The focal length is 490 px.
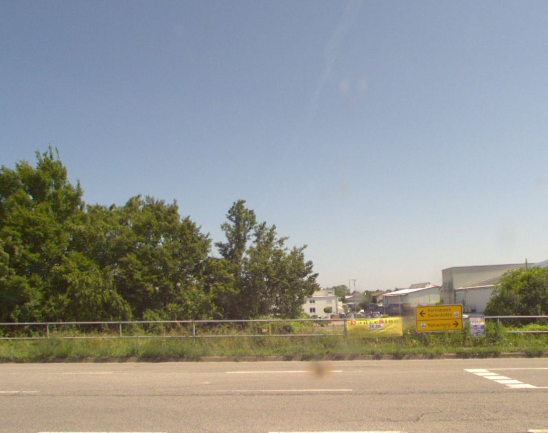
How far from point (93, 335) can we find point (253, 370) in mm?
10308

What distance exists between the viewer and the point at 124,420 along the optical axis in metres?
6.58

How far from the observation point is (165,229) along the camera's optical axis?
2343 centimetres

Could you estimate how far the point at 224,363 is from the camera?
47.6 ft

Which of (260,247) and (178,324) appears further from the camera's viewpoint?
(260,247)

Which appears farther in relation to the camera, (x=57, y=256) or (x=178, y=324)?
(x=57, y=256)

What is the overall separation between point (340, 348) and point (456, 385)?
9237 mm

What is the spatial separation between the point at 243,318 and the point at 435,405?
16.2 m

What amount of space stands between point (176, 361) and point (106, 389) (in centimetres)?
641

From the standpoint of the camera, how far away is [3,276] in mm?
21200

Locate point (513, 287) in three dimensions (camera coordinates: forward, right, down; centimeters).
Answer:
(3002, 1542, 443)

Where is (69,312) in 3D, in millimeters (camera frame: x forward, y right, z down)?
(23293, -9587, 4514)

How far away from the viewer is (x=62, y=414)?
7.10m

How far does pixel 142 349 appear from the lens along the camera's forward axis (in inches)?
648

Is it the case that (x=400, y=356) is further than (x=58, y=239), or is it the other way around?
(x=58, y=239)

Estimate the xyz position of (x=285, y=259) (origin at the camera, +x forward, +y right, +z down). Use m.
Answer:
(21.99, 0.54, 1.94)

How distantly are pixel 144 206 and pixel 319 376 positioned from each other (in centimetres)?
1635

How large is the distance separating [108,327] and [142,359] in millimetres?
5610

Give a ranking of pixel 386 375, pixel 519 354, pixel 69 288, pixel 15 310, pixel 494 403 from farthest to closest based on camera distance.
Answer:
pixel 69 288, pixel 15 310, pixel 519 354, pixel 386 375, pixel 494 403

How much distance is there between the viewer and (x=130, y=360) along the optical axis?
16107 millimetres

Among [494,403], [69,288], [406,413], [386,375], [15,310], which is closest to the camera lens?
[406,413]

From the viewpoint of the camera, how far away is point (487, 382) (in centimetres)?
913

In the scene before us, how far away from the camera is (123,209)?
25009 mm
